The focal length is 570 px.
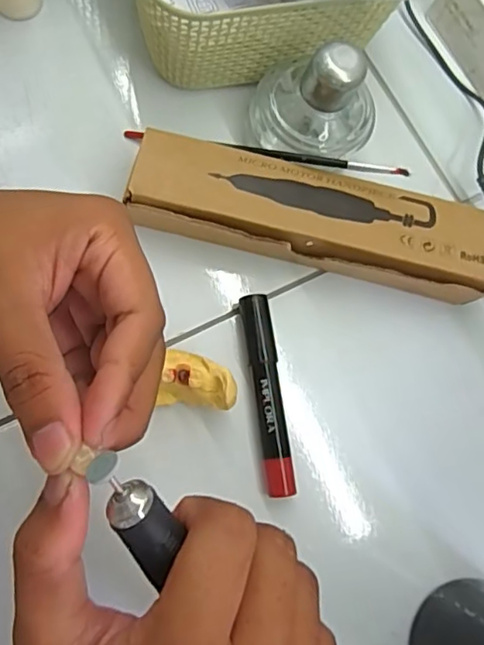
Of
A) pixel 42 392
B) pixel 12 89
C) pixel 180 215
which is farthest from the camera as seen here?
pixel 12 89

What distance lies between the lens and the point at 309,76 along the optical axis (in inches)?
12.09

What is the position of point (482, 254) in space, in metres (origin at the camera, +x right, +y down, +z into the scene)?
(0.135, -0.041, 0.333)

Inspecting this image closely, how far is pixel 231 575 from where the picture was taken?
186 mm

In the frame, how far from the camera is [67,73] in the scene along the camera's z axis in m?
0.358

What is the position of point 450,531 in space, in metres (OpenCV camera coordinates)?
(0.108, 0.108, 0.331)

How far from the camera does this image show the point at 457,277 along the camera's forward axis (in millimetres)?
330

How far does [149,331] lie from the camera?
0.194 m

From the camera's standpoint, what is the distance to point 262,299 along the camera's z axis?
334mm

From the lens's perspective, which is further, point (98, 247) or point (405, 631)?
point (405, 631)

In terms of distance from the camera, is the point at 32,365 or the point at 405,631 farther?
the point at 405,631

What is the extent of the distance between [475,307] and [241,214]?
15.4 cm

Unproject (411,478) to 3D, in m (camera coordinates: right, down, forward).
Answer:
(0.093, 0.085, 0.343)

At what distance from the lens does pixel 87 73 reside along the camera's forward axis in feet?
1.179

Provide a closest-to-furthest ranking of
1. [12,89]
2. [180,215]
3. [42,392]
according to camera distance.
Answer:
[42,392], [180,215], [12,89]

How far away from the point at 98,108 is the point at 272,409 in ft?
0.732

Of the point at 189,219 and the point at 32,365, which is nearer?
the point at 32,365

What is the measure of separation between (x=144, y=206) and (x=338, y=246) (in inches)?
4.40

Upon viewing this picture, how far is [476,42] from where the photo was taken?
381 mm

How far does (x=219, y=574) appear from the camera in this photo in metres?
0.184

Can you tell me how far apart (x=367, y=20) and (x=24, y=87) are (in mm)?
224

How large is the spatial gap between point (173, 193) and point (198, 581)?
7.80 inches

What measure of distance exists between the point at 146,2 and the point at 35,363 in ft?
0.734
